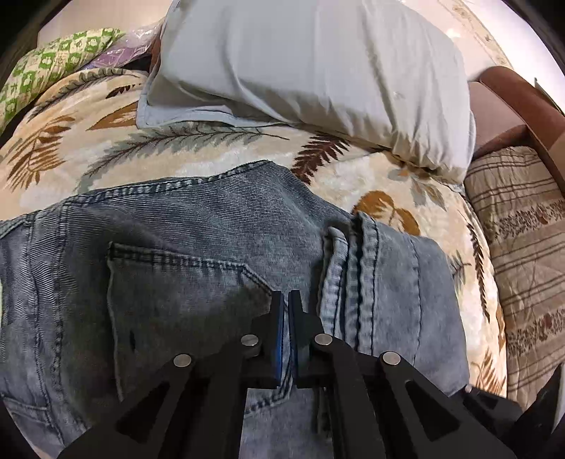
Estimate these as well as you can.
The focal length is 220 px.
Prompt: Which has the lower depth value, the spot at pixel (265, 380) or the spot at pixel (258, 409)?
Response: the spot at pixel (265, 380)

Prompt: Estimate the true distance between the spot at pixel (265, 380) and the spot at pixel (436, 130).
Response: roughly 0.403 m

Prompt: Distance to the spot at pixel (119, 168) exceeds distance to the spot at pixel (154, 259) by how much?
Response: roughly 0.048 m

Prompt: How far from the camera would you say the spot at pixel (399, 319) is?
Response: roughly 0.153 m

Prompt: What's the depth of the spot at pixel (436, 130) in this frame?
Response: roughly 0.265 m

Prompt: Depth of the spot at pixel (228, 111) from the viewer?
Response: roughly 0.227 m

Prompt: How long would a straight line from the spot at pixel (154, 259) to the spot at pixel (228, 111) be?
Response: roughly 0.202 m

